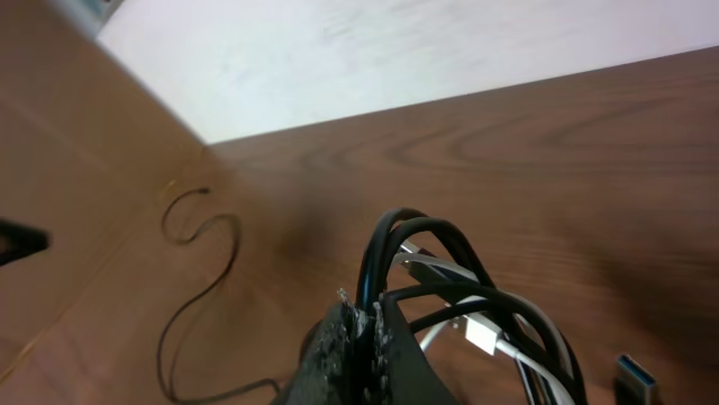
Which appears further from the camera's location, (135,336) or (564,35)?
(135,336)

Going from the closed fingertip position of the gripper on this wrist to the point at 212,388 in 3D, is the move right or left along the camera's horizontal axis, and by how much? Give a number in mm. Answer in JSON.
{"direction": "left", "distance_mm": 158}

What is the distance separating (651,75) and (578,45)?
7.6cm

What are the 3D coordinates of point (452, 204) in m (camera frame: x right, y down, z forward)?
(0.102, 0.003, 0.386)

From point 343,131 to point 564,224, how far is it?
0.403 meters

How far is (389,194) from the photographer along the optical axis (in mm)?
452

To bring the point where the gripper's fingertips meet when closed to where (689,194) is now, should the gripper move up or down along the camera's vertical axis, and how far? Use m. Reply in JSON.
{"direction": "up", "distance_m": 0.040}

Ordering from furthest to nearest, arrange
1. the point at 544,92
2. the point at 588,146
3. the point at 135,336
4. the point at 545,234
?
the point at 135,336 → the point at 544,92 → the point at 588,146 → the point at 545,234

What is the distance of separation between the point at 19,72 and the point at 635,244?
106.7 centimetres

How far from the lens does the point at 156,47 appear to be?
0.756 metres

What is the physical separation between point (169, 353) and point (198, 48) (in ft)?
1.771

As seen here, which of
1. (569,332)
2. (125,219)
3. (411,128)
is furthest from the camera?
(125,219)

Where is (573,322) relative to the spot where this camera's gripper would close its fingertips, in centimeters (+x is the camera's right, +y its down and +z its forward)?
(15.3, 5.0, 15.9)

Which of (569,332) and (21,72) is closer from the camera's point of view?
(569,332)

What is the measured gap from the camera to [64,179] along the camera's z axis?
810 millimetres

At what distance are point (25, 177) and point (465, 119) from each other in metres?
0.890

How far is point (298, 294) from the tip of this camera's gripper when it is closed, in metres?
0.343

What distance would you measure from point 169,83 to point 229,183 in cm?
31.7

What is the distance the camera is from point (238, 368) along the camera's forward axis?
399 millimetres

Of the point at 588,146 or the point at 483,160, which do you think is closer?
the point at 588,146

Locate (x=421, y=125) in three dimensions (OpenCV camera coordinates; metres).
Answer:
(0.092, -0.105, 0.509)

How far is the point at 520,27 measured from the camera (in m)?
0.401

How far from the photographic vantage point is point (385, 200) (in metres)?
0.448

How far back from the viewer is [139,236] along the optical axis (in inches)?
32.86

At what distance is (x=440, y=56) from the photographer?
1.557 feet

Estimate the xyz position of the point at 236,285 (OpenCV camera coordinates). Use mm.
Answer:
(-165, 116, 502)

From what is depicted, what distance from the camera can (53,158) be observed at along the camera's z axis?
794 mm
